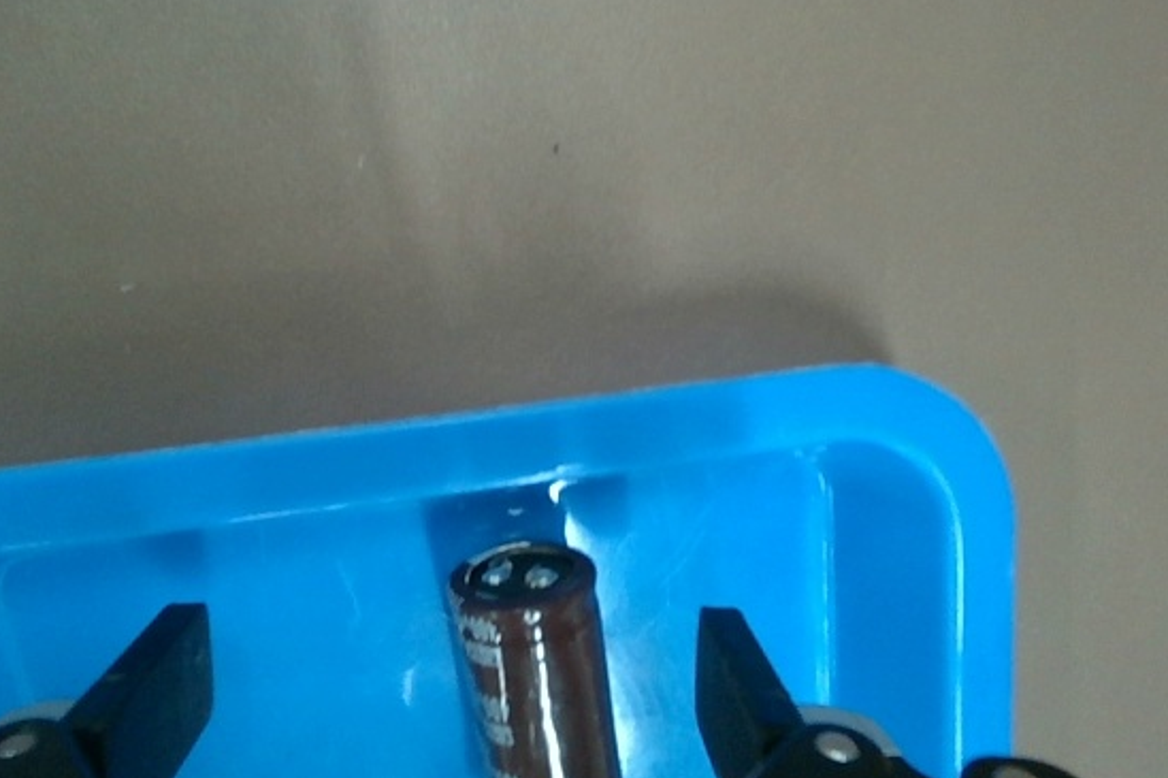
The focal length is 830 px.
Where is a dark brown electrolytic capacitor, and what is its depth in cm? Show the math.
Position in the image: (525, 608)
Endpoints: (475, 705), (608, 687)
Apparent size = sqrt((608 - 475)**2 + (705 - 687)**2) = 134 px
True size ~ 2.6 cm
Depth = focal length * true size / apparent size = 830 * 2.6 / 134 = 16.1 cm
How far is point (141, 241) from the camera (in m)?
0.160
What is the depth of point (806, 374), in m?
0.147
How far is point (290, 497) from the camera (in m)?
0.138
